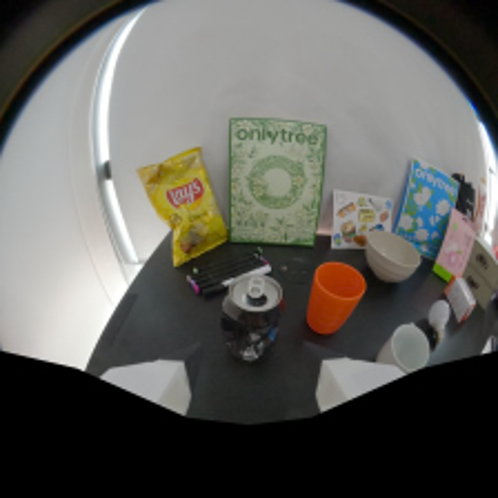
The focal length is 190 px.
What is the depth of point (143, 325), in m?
0.263
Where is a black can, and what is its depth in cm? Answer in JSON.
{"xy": [252, 321], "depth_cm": 17.6}
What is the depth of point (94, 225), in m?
0.403
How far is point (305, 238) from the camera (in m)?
0.453
